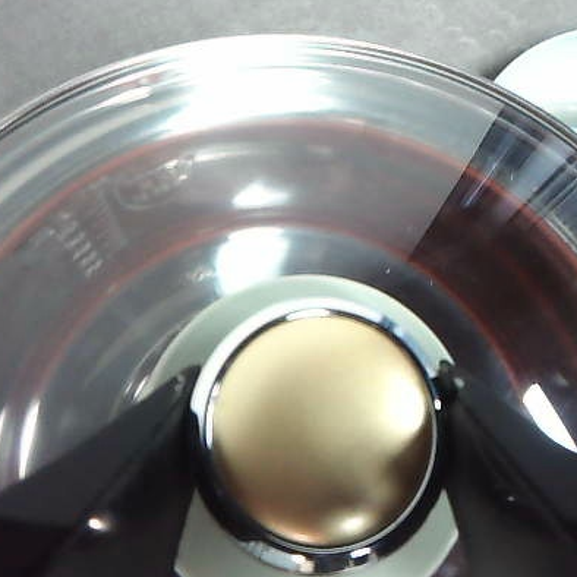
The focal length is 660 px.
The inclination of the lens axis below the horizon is 73 deg.
